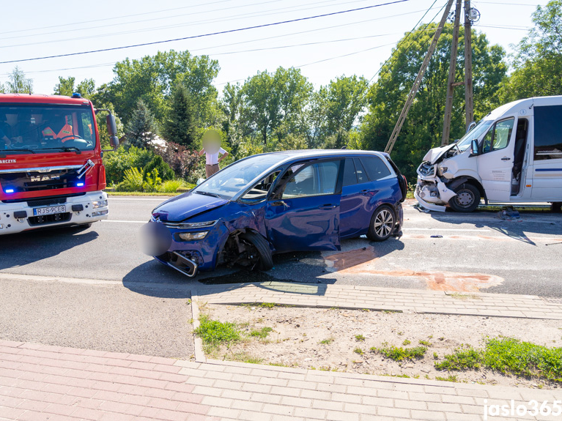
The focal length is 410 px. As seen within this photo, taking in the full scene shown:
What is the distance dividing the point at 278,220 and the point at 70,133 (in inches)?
198

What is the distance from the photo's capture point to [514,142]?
33.3 feet

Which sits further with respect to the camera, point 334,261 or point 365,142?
point 365,142

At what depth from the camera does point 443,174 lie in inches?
420

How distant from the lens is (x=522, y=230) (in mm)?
8718

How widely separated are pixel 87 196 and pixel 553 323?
8.00 metres

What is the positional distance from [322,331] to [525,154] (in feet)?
28.0

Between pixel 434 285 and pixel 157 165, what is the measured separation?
17.5 metres

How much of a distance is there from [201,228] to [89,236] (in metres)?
4.35

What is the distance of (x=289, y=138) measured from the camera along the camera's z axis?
62.9 meters

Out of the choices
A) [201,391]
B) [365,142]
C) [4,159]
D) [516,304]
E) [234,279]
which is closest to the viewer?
[201,391]

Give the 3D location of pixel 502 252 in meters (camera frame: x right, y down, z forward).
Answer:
(3.81, 0.73, 7.12)

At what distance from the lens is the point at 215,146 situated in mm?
15057

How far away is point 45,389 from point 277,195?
3.87 m

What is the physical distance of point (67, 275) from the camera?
631 centimetres

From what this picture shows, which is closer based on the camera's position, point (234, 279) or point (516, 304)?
point (516, 304)

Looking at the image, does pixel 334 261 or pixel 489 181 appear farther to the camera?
pixel 489 181

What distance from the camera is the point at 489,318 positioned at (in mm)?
4466

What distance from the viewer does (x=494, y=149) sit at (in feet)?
33.9

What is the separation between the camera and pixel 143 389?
326 centimetres

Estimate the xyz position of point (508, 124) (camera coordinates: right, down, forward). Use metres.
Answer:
(5.62, -2.12, 10.25)

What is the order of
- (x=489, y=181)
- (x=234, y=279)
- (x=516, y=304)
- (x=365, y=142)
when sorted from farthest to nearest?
(x=365, y=142) > (x=489, y=181) > (x=234, y=279) > (x=516, y=304)

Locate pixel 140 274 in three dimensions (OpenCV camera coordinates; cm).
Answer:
(-213, 98, 623)
